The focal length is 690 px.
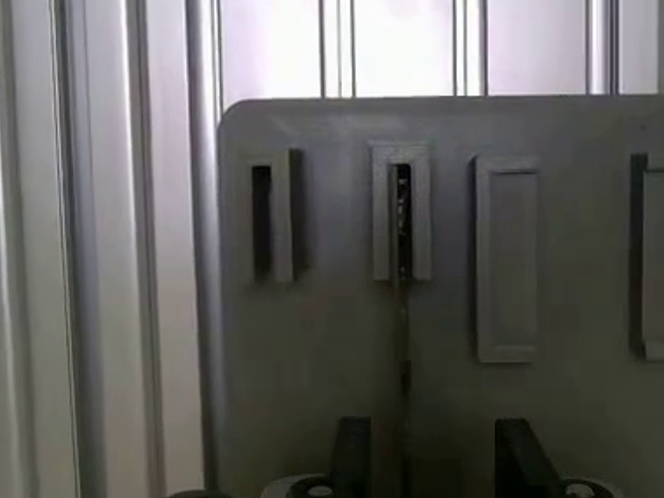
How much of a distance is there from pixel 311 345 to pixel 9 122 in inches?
4.42

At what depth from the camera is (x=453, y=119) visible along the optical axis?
0.20 meters

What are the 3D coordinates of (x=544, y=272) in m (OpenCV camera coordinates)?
(0.062, 0.007, 0.196)

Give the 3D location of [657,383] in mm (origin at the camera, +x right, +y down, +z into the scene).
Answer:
(97, 40, 197)

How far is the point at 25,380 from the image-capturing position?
8.56 inches

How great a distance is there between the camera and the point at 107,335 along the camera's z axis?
0.21 m

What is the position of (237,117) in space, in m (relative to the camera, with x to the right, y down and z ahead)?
(-0.027, -0.038, 0.199)

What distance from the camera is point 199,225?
21.1 centimetres

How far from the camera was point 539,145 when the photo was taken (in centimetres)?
19.3

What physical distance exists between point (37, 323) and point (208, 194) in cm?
6.5

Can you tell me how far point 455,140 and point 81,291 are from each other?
12.3 centimetres

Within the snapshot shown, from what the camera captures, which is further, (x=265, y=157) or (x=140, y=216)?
(x=140, y=216)

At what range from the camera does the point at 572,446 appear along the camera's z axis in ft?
0.66

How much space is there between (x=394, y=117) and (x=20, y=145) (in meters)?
0.11

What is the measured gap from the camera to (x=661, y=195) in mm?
185

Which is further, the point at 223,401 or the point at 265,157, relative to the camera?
the point at 223,401

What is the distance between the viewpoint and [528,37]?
19.8 centimetres

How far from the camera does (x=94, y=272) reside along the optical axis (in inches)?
8.48

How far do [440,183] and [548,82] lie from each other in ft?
0.15

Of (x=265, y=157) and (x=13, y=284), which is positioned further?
(x=13, y=284)

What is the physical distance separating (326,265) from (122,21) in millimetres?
94
